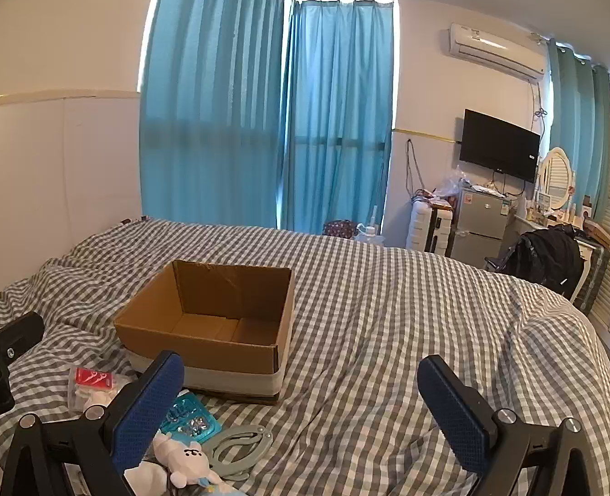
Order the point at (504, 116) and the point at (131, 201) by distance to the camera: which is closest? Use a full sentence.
Comparing the point at (504, 116) with the point at (131, 201), the nearer to the camera is the point at (131, 201).
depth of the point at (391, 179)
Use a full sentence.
The depth at the point at (391, 179) is 217 cm.
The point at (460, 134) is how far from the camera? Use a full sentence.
The depth at the point at (460, 134) is 186 cm.
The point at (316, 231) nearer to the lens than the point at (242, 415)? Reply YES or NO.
NO
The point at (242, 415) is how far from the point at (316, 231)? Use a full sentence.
The direct distance between the point at (316, 231) and the point at (242, 415) works out to 229 cm.
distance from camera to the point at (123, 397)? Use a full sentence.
The depth of the point at (123, 397) is 6 cm.
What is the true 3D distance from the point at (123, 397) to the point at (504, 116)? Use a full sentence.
The 3D distance between the point at (123, 397) and the point at (504, 116) comes to 258 cm.
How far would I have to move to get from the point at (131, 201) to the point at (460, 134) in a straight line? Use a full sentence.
The segment joining the point at (131, 201) and the point at (460, 134) has a length of 222 cm.
